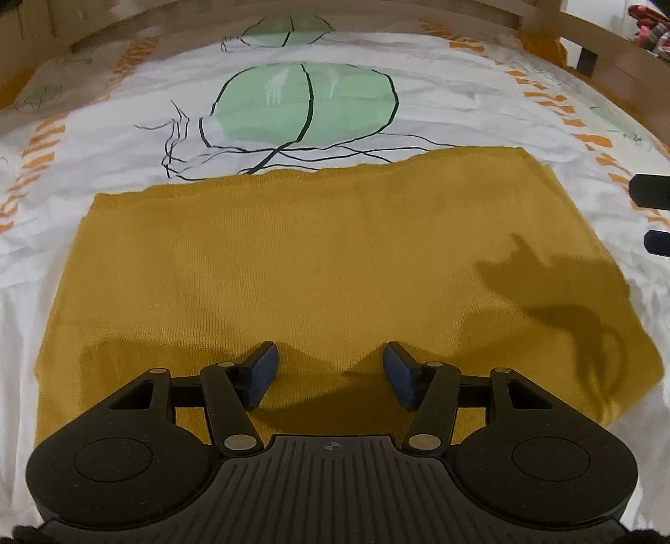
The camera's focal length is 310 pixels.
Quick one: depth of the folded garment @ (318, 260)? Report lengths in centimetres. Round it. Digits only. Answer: 18
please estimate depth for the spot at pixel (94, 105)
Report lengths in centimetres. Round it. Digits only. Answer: 34
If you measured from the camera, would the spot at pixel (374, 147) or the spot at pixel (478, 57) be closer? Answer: spot at pixel (374, 147)
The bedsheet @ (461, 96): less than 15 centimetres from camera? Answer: no
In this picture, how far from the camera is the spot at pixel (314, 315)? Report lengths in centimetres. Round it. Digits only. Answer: 16
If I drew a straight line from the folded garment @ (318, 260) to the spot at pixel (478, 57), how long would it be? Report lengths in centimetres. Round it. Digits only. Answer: 59
